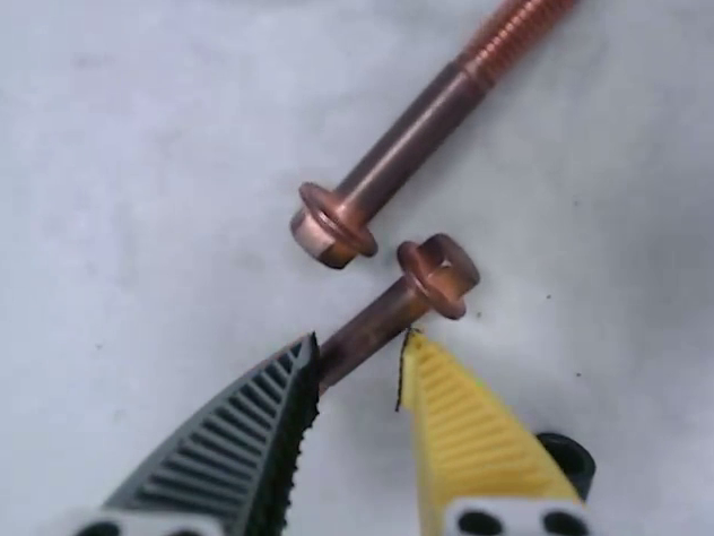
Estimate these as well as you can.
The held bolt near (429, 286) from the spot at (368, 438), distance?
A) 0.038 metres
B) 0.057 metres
B
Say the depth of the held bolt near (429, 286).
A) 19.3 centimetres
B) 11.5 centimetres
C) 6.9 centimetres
B
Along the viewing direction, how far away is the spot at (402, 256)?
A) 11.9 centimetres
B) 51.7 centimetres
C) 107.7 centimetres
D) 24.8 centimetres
A
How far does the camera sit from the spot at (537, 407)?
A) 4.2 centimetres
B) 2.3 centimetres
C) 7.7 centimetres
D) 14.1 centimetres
D
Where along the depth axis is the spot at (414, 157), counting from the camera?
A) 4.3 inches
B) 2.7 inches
A
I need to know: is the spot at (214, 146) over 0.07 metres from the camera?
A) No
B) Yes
B
